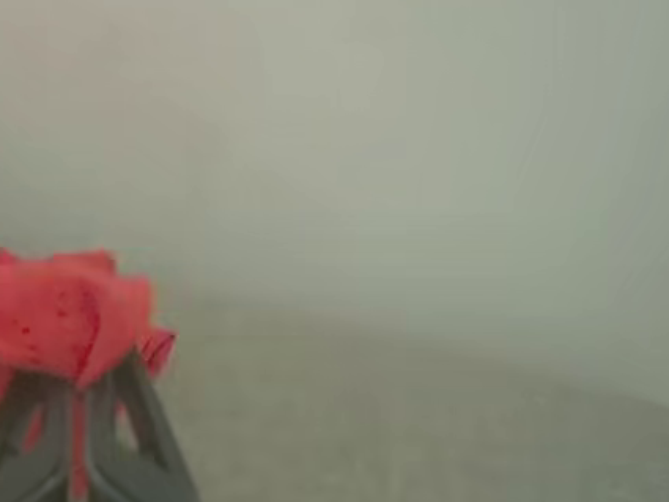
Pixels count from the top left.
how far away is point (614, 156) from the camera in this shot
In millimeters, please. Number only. 429
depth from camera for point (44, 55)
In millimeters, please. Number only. 377
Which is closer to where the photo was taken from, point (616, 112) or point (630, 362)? point (616, 112)
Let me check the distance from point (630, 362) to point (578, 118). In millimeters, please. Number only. 154
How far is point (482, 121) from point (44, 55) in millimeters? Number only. 217
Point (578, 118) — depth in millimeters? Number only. 417
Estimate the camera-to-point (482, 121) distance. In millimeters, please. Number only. 414
